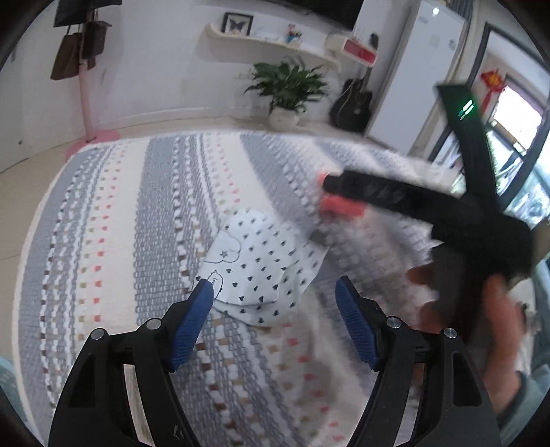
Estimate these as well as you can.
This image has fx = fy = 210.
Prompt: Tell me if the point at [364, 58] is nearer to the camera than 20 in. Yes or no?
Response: no

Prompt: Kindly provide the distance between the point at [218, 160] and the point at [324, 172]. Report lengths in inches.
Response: 5.3

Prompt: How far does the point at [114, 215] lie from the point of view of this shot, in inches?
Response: 5.7

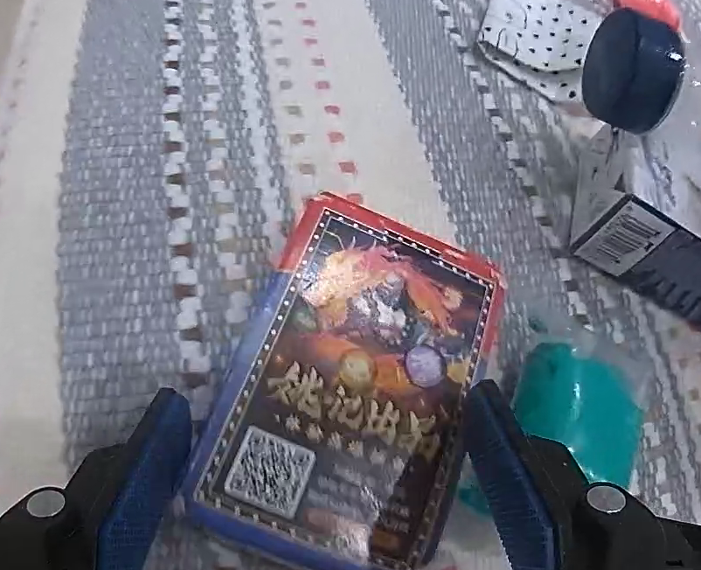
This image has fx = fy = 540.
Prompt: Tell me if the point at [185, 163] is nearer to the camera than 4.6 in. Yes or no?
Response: no

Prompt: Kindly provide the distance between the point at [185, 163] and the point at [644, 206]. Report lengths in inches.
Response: 5.5

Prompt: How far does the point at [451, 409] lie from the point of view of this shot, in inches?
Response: 4.8

